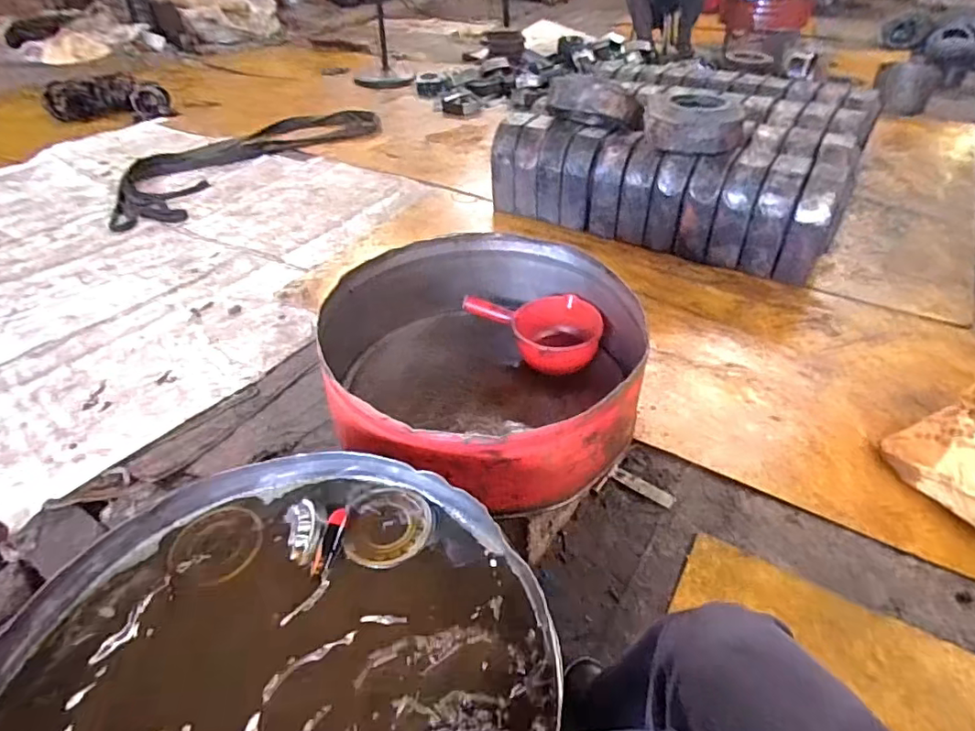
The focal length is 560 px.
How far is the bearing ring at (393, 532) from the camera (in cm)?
70.2
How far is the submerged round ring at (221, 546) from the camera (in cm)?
69.0
